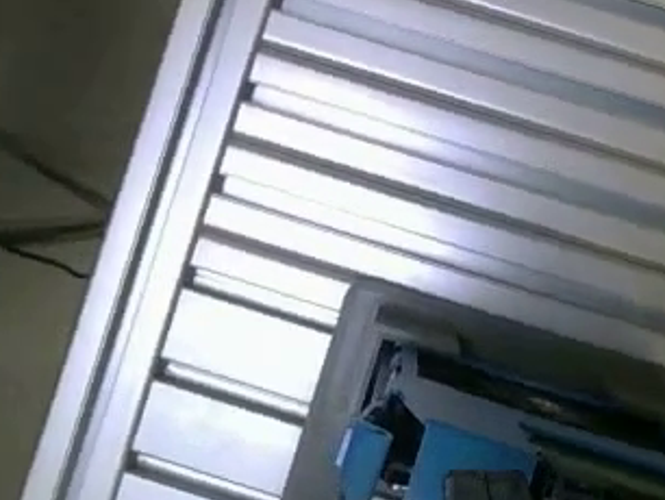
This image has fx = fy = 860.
At what distance from the camera does the spot at pixel (587, 461) appear? Use cm.
20.3

how far away is the spot at pixel (333, 35) from the spot at pixel (59, 44)
Use cm.
97.4

Please tell me the depth of the spot at pixel (611, 59) as seen from the camera. Use cm.
33.5

Can you tell me which is farther away, the spot at pixel (333, 35) or the spot at pixel (59, 44)?
spot at pixel (59, 44)

Compared with the spot at pixel (51, 316), is the spot at pixel (653, 77) closer to the camera? Yes or no?
Yes.

What's the camera depth reading for the spot at pixel (83, 44)? Use cm.
121.7

Estimate how far the spot at pixel (653, 77) lies from the spot at pixel (587, 461) in the physical scene. Use cm.
19.1

